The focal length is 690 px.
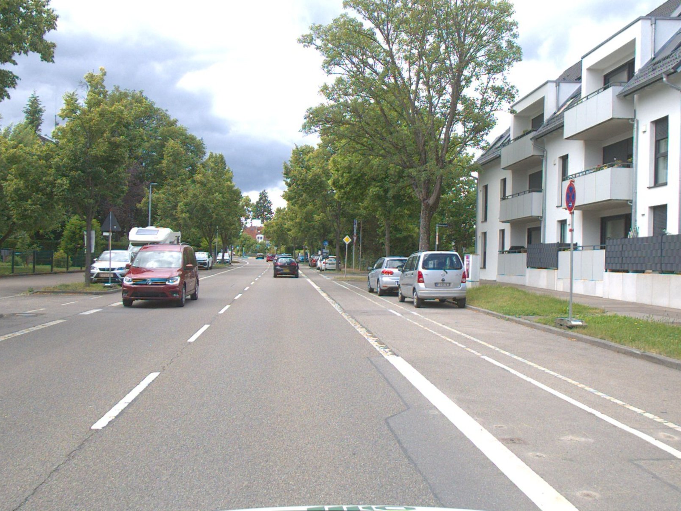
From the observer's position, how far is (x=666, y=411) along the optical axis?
7.10 meters

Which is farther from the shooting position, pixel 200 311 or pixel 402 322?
pixel 200 311

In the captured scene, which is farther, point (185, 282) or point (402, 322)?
point (185, 282)

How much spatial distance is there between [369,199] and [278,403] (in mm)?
40628

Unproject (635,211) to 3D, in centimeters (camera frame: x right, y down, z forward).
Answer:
(1052, -149, 2476)

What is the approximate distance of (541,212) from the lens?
110ft

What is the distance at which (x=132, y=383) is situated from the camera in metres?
8.31

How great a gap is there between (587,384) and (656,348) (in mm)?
3318

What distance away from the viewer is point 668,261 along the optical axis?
2073cm

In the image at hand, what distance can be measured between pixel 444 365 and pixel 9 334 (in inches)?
323

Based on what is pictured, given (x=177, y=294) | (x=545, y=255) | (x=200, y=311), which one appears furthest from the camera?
(x=545, y=255)

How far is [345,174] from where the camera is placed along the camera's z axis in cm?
4136

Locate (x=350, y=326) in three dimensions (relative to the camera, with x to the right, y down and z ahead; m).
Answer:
(0.22, 1.51, 15.36)

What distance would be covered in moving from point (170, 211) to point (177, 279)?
31426mm

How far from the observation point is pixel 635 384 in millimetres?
8539

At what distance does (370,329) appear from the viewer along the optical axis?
1468 cm

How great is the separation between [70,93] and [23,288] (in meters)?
7.40

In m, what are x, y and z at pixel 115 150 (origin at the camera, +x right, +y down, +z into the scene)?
(-8.88, -3.95, 26.90)

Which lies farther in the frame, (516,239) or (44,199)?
(516,239)

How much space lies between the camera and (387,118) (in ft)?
113

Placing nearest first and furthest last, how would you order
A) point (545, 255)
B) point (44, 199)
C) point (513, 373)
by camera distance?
point (513, 373) < point (44, 199) < point (545, 255)

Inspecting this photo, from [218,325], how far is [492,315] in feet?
24.7

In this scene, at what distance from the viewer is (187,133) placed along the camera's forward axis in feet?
205
